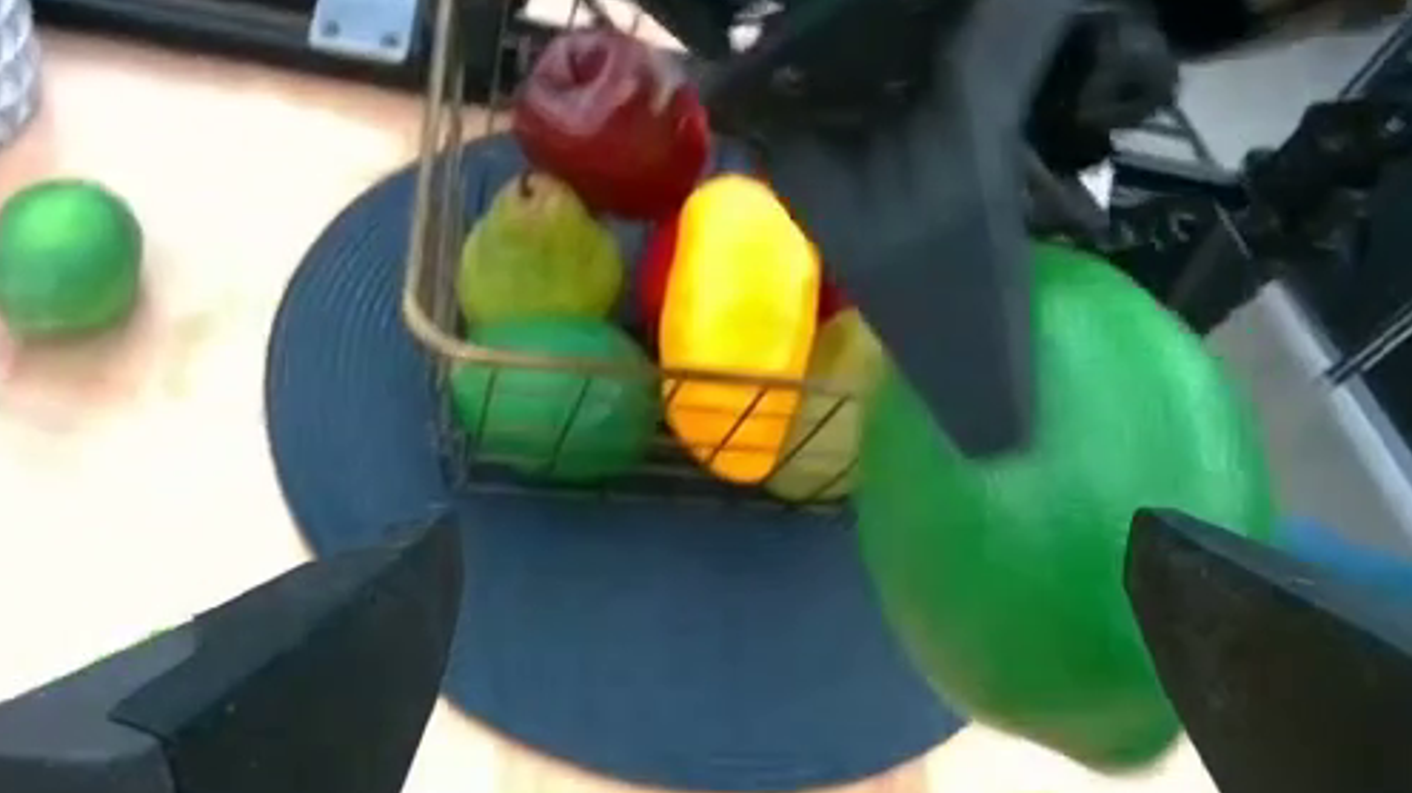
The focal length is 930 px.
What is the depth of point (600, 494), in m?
0.387
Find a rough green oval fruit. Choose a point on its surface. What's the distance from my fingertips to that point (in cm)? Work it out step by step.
Where the fingertips would meet: at (791, 561), depth ≈ 11.0 cm
Rough green oval fruit: at (994, 534), depth ≈ 13.9 cm
Forward = object depth − fingertip depth = 13.9 − 11.0 = 2.9 cm
Right of the fingertips ≈ 3.3 cm
Down from the fingertips ≈ 0.1 cm
Straight-line distance = √(forward² + right² + down²) = √(2.9² + 3.3² + 0.1²) = 4.4 cm
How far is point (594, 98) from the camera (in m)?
0.364
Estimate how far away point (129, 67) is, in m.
0.466
